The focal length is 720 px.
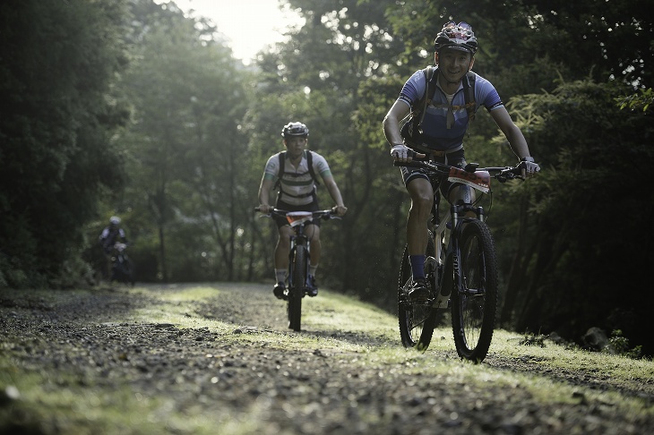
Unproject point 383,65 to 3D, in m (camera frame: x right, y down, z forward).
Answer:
(2.18, -5.82, 27.70)

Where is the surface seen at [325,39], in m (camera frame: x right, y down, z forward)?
(-0.05, -7.27, 29.55)

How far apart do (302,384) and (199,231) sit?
43626 mm

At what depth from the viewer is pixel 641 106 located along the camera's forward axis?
9.25 m

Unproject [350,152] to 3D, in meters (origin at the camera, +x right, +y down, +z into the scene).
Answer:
(0.94, -2.57, 28.62)

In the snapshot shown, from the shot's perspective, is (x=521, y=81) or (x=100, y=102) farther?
(x=100, y=102)

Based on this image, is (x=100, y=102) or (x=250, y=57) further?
(x=250, y=57)

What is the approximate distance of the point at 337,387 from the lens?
3.46 metres

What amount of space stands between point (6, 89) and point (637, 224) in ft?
43.3

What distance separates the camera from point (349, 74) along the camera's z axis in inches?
1108

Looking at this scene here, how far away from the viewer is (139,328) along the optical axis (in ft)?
22.2

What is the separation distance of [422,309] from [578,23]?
8767 millimetres

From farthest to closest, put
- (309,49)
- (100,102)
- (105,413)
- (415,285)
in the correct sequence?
(309,49) → (100,102) → (415,285) → (105,413)

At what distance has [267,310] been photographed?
14547 mm

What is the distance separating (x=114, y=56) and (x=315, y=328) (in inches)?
470

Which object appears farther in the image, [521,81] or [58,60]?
[58,60]

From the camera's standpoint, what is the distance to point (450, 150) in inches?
239

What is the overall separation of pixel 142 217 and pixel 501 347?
131ft

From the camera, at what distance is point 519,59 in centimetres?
1505

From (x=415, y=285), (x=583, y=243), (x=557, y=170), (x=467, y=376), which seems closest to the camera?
(x=467, y=376)

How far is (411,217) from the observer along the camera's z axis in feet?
19.2

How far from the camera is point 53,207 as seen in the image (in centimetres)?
1831

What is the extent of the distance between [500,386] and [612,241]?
12188 mm
